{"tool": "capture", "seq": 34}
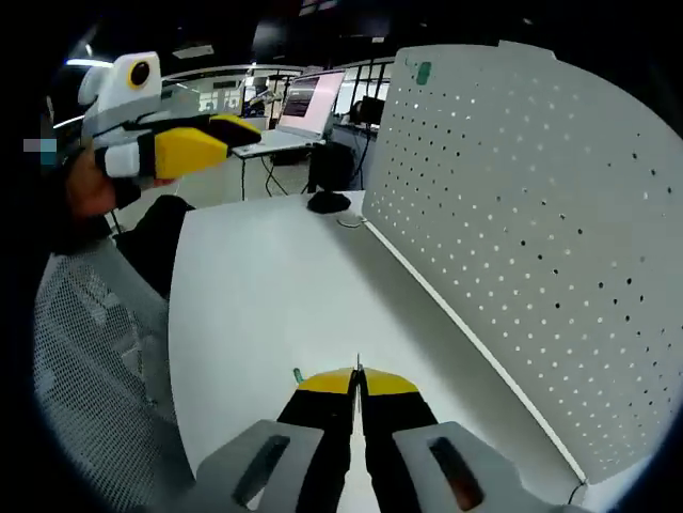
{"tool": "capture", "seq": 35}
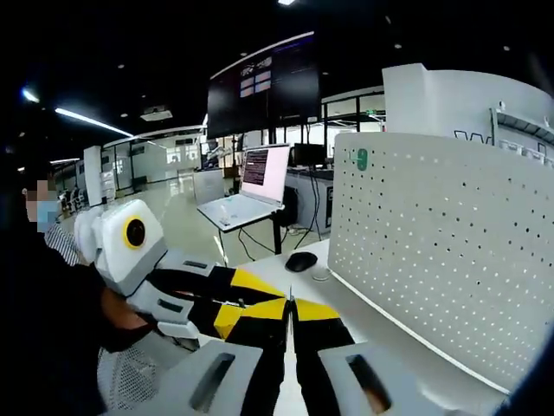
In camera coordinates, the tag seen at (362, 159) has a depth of 13.1 inches.
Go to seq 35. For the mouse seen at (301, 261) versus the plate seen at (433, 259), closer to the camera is the plate.
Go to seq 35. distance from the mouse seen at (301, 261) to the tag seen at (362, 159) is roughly 13.3 inches
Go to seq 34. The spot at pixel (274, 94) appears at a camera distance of 127.9 inches.
